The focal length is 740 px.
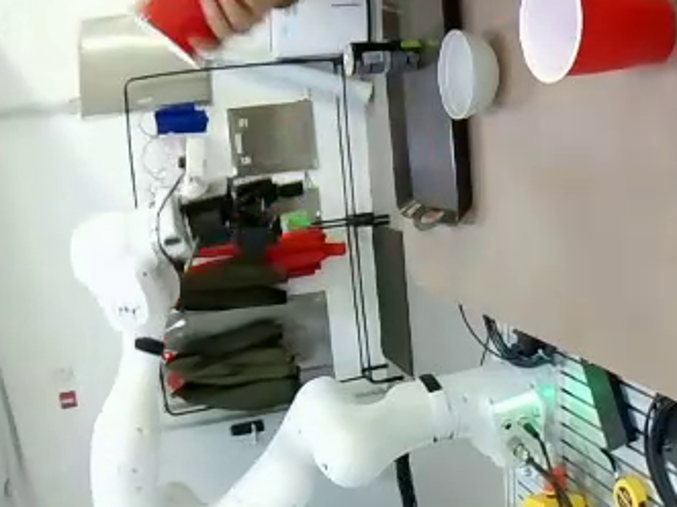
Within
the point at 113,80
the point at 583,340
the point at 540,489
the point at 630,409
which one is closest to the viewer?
the point at 583,340

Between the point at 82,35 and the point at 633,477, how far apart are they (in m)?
3.984

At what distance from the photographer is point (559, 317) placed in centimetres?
81.6

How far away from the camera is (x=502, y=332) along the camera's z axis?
1.205m

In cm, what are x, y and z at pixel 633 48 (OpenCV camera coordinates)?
(22.9, -17.1, 55.0)

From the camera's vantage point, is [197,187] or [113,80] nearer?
[197,187]

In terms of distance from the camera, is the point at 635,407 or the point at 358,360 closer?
the point at 635,407

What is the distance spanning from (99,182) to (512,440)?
3546 mm

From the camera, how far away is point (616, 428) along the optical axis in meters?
0.946

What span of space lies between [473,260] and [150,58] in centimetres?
352.3

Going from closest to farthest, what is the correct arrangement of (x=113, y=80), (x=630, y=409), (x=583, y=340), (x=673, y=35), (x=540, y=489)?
(x=673, y=35)
(x=583, y=340)
(x=630, y=409)
(x=540, y=489)
(x=113, y=80)

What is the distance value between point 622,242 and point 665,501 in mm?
396

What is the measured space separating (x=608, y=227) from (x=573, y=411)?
0.491 m

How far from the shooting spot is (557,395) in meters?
1.130

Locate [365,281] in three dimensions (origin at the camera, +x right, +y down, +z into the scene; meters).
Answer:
(0.146, 0.152, 4.150)

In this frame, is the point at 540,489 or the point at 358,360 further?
the point at 358,360

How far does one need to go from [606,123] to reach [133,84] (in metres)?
3.845

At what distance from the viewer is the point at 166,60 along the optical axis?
4132 millimetres

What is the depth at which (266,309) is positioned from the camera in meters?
4.096

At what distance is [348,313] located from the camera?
4.170 meters

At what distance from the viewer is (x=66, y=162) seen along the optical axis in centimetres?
415.7

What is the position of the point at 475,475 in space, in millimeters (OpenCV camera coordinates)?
(663, 1095, 3508)

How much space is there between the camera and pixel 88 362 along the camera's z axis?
434.2cm
